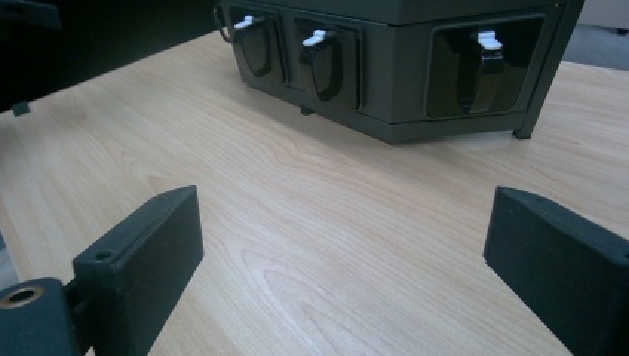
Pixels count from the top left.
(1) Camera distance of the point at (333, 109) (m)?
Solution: 0.407 m
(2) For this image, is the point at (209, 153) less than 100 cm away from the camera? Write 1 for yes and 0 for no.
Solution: 1
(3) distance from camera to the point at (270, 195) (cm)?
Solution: 33.3 cm
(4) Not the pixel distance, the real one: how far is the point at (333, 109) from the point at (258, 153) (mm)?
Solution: 108 mm
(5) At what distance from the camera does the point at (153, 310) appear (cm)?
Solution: 7.2 cm
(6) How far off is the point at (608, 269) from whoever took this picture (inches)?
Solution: 2.4 in
